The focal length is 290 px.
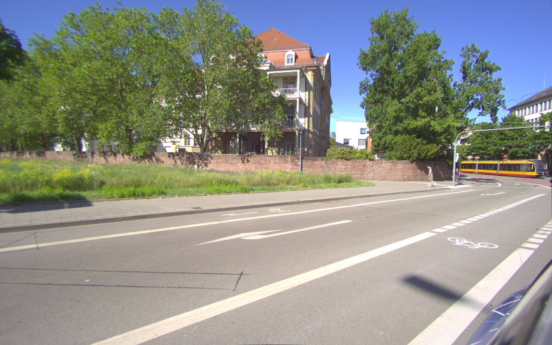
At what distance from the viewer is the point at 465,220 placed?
868 cm

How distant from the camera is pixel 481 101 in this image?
101ft

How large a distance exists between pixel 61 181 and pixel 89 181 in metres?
0.98

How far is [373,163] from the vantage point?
100 ft

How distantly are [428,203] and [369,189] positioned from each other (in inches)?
226

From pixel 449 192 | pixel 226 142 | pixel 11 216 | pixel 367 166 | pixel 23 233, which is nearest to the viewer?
pixel 23 233

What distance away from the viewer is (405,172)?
105 feet

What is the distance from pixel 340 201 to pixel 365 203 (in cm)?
116

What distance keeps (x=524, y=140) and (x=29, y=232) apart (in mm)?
94028

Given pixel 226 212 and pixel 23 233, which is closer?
pixel 23 233

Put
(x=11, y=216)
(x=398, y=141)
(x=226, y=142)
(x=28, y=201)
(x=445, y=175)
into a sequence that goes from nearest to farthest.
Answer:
(x=11, y=216)
(x=28, y=201)
(x=398, y=141)
(x=445, y=175)
(x=226, y=142)

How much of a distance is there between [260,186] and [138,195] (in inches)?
247

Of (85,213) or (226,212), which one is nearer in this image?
(85,213)

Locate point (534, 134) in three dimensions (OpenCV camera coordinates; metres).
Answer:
(56.29, -7.08, 61.37)

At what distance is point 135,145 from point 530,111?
98818 mm

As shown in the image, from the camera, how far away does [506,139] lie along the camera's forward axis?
73.2 m

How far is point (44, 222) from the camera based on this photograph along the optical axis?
22.7 feet

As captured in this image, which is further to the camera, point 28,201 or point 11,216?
point 28,201

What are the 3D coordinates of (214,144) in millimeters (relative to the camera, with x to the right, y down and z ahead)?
(-9376, -3843, 46189)

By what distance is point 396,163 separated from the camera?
31410mm

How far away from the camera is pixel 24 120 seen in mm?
35070

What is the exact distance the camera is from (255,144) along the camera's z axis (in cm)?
4457

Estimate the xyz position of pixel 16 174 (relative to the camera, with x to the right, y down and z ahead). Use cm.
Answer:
(-916, 20, 1023)
